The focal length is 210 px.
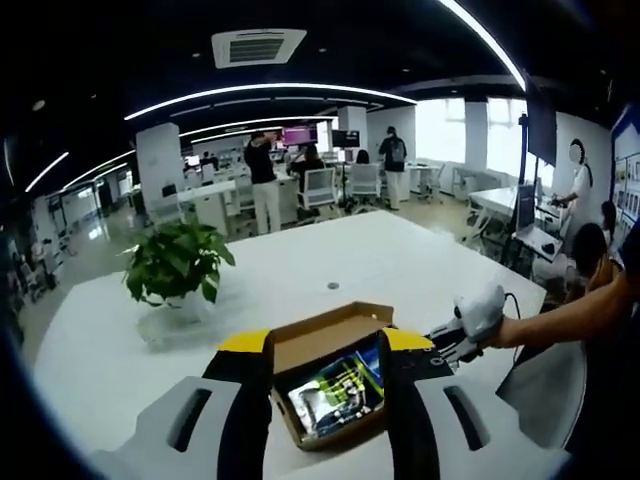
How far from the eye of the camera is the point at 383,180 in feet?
13.275

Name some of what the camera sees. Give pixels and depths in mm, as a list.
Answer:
- open cardboard shoe box (331, 385): 336 mm
- white table (420, 260): 830 mm
- potted plant (177, 265): 394 mm

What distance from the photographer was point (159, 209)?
2.330m

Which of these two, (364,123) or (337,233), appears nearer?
(337,233)

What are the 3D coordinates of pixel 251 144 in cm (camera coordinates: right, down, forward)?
(-97.6, -120.1, 241.0)

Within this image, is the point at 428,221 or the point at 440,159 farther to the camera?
the point at 440,159

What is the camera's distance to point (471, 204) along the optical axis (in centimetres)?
212.0

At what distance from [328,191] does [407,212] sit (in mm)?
1727

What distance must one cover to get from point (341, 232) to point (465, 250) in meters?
0.656

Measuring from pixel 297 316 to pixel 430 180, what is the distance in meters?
5.040

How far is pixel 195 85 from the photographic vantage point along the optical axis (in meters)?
2.389

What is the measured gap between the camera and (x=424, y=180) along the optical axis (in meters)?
4.618

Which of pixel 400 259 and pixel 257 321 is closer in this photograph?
pixel 257 321

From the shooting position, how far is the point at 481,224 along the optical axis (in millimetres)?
2018

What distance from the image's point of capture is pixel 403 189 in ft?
13.512

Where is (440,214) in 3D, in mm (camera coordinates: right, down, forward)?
(2191, -461, 3695)

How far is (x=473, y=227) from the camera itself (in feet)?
6.808

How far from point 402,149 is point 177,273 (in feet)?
12.756
